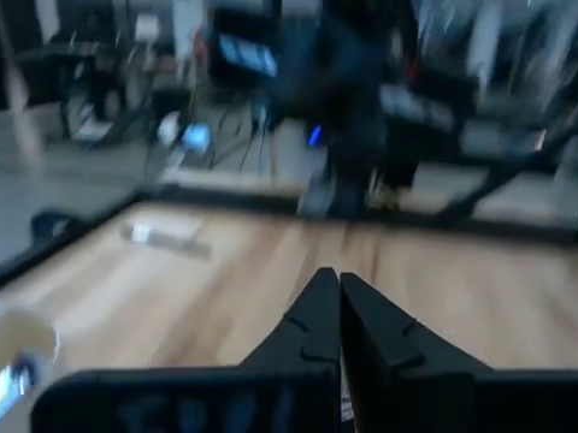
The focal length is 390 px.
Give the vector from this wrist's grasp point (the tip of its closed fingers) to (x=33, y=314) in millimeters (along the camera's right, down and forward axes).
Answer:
(-186, 46, 157)

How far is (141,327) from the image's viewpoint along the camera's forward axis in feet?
1.278

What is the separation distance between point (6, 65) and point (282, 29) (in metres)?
5.124

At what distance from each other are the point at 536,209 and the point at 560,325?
0.983 feet

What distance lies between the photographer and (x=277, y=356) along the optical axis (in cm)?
6.2

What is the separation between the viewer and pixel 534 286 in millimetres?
461

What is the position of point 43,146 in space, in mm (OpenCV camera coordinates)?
(-2395, -689, 3905)

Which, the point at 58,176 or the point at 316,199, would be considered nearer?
the point at 316,199

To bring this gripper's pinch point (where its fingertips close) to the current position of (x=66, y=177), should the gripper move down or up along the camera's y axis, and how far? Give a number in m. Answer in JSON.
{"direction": "up", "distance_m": 0.333}

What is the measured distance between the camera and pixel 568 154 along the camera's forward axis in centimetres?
51.5

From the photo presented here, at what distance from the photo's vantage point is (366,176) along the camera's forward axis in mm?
600

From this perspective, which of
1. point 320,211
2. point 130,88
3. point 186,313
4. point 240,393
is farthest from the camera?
point 130,88

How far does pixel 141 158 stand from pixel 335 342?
382.9 centimetres

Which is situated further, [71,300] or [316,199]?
[316,199]

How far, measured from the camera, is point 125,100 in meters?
4.154

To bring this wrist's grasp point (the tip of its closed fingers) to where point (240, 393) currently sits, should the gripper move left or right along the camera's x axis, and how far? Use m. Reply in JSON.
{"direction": "left", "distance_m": 0.020}

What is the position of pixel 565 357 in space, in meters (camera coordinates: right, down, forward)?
(0.263, 0.135, 0.354)

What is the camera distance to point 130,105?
416.6 cm

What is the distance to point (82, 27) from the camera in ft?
11.945

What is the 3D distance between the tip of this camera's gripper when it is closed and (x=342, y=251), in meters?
0.434

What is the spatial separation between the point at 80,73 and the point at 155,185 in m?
3.814

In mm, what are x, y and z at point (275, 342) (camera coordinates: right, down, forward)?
(-2, 22, 67)

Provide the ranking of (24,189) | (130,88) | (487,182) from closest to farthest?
1. (487,182)
2. (24,189)
3. (130,88)

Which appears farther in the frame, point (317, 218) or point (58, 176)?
point (58, 176)

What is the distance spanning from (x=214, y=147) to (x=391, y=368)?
11.061 feet

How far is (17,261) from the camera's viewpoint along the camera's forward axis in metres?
0.475

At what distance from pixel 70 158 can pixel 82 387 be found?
4089mm
